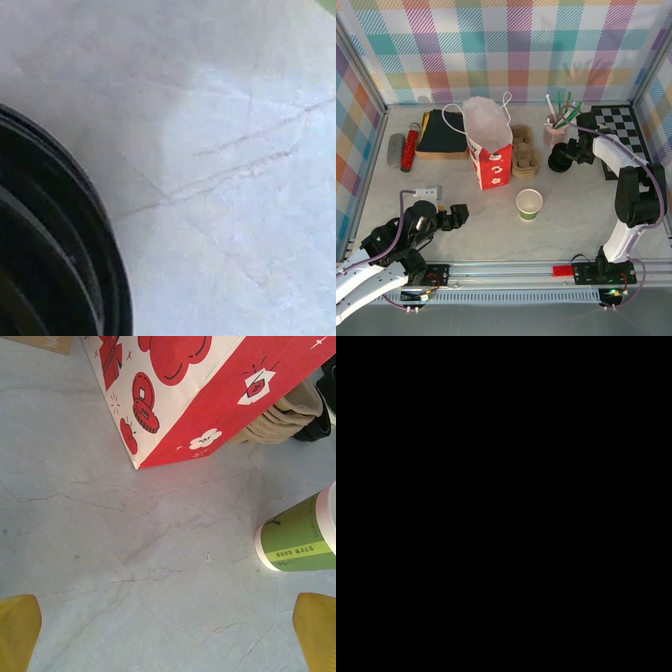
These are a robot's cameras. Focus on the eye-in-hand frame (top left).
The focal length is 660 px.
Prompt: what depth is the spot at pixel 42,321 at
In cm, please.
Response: 7.6 cm.

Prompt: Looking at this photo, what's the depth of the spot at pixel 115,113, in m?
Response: 0.156 m.

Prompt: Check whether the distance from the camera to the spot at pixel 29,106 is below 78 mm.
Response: No.

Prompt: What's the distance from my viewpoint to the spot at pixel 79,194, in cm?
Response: 12.5 cm.

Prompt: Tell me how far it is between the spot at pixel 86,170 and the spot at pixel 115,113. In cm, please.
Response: 1.5 cm.

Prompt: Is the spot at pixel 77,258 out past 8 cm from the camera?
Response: Yes.

